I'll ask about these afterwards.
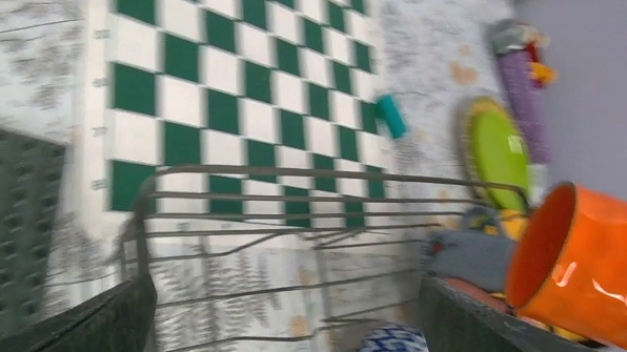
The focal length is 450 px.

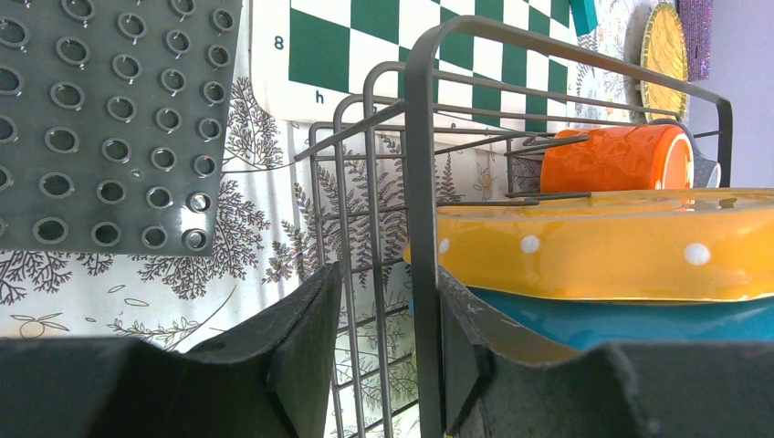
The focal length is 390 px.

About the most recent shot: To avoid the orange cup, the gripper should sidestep left.
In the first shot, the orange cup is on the right.
